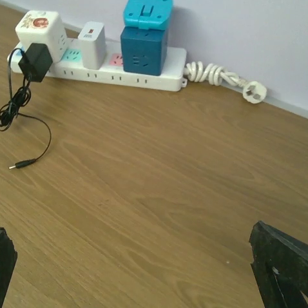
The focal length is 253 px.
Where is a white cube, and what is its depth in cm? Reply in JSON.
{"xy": [41, 31], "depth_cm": 36.6}
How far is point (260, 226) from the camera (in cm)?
8.6
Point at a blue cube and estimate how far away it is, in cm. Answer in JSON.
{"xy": [146, 37], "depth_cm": 34.0}
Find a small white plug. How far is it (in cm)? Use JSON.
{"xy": [93, 44], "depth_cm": 36.3}
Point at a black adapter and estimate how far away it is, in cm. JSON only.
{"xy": [34, 61], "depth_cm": 36.3}
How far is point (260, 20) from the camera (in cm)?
33.1
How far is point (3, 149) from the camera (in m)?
0.36
